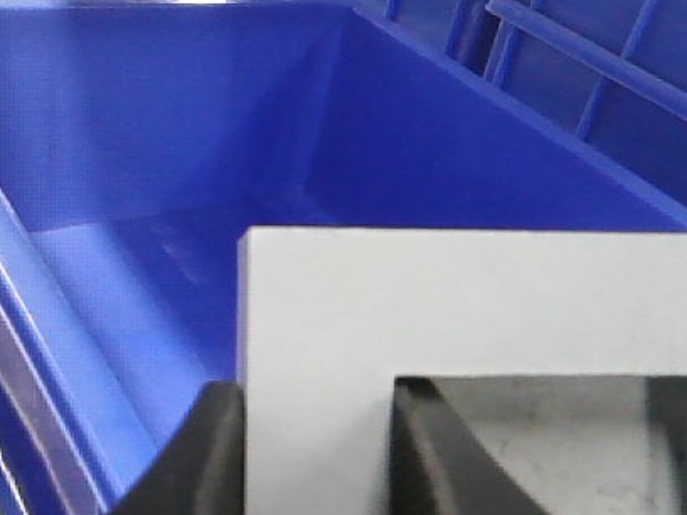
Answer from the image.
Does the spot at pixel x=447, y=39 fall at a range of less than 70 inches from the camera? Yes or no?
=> Yes
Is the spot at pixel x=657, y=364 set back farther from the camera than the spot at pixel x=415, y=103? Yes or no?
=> No
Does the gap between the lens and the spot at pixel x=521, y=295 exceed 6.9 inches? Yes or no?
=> No
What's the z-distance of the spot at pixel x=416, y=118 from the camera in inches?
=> 23.2 inches
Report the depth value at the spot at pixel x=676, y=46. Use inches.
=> 24.4 inches
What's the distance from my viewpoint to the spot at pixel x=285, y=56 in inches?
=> 24.3 inches
